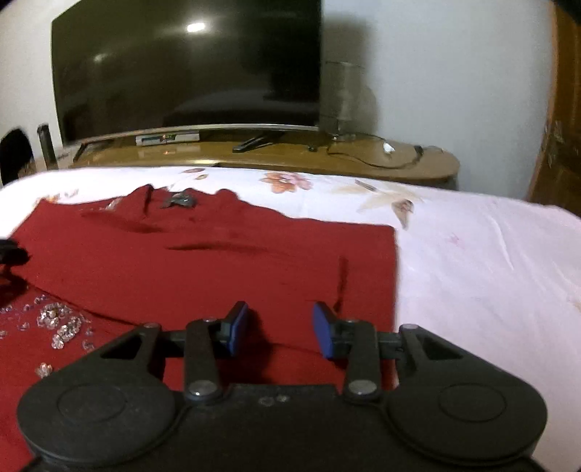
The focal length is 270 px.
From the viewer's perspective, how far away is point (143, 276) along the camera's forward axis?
18.6cm

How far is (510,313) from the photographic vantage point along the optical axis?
6.39 inches

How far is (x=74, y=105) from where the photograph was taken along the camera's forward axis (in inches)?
30.78

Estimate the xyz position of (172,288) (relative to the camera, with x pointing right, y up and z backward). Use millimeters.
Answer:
(-80, -30, -179)

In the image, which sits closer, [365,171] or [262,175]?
[262,175]

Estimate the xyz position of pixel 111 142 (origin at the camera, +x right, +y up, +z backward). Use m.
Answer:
(-0.769, 0.460, -0.954)

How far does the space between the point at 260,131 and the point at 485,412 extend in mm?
941

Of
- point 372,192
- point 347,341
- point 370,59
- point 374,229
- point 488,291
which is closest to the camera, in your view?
point 347,341

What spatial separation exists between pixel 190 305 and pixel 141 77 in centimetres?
95.8

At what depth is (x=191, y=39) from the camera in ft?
2.097

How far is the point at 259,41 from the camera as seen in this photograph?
63.6cm

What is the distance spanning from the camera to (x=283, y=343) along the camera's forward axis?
136 mm

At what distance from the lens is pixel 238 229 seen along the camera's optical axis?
24.5 centimetres

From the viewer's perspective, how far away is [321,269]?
0.656 feet

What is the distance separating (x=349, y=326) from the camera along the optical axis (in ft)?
0.332

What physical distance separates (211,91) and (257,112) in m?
0.172

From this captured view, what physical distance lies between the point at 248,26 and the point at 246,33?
0.026 m

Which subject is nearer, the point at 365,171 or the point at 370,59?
the point at 365,171

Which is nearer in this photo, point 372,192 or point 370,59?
point 372,192

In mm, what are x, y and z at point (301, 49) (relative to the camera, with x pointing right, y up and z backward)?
(51, 580, -641)

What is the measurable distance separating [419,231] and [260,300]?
18.8 centimetres

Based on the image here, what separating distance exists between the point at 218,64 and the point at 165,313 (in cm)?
82.4

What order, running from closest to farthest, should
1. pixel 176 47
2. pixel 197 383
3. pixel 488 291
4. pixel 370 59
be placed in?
pixel 197 383
pixel 488 291
pixel 176 47
pixel 370 59
